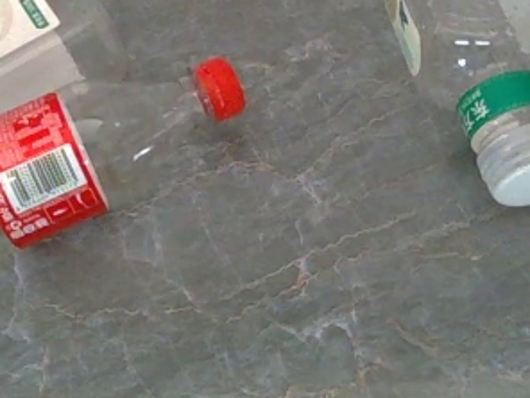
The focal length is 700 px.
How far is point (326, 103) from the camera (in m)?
0.369
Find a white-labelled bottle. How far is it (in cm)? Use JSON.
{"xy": [466, 15], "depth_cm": 32.2}
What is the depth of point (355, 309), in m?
0.303
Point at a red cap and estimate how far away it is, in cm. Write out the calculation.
Location: (219, 86)
Edges: (207, 59), (231, 117)
Size in the image = sqrt((231 - 207)^2 + (117 - 59)^2) = 63 px
Real size ≈ 3.0 cm
Depth = focal length * real size / size in the image = 700 * 3.0 / 63 = 33.3 cm
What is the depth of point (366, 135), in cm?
35.4
